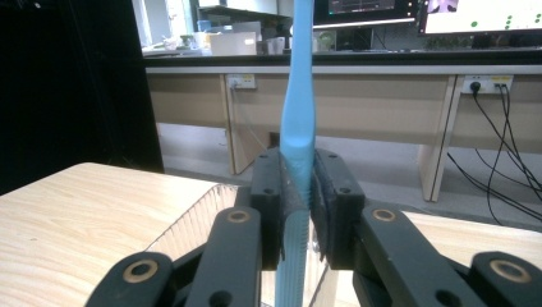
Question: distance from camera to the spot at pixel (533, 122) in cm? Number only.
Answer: 109.8

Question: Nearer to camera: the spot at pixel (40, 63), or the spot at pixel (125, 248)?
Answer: spot at pixel (125, 248)

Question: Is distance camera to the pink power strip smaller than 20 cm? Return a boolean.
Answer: not in the image

